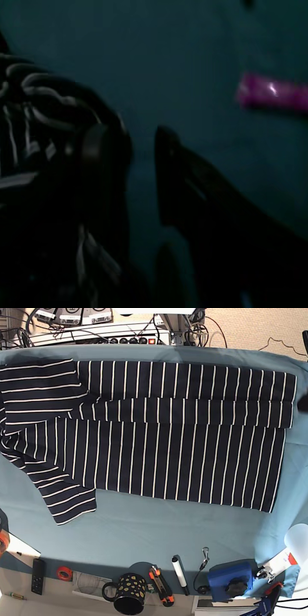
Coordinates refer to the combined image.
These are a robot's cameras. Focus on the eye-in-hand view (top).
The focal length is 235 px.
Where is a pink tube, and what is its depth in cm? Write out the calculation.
Pixel: (301, 99)
Edge pixels: (304, 113), (307, 86)
Size in pixels = sqrt((307 - 304)^2 + (113 - 86)^2) = 27 px
Actual size ≈ 2.1 cm
Depth = focal length * actual size / size in pixels = 235 * 2.1 / 27 = 18.3 cm
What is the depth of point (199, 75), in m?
0.208
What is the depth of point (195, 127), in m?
0.206
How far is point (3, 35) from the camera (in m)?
0.266
